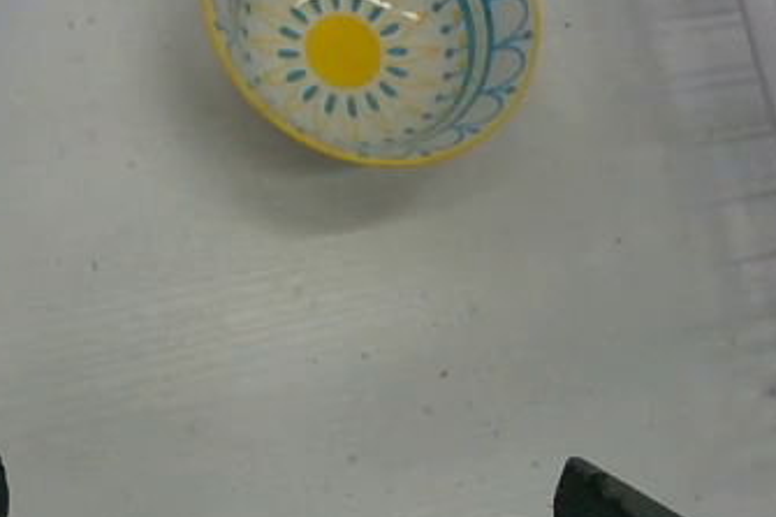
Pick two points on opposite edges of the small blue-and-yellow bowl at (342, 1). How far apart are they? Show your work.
Actual size ≈ 12.3 cm
Endpoints: (205, 1), (536, 1)
Apparent size = 536 − 205 = 331 px
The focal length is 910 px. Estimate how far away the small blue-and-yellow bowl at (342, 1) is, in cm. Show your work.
Depth = focal length × actual size / apparent size = 910 × 12.3 / 331 = 33.8 cm
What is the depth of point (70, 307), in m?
0.332
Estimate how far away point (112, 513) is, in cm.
32.7
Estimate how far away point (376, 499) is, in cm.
35.0
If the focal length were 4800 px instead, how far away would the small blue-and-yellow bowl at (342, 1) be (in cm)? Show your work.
Depth = focal length × actual size / apparent size = 4800 × 12.3 / 331 = 178.4 cm
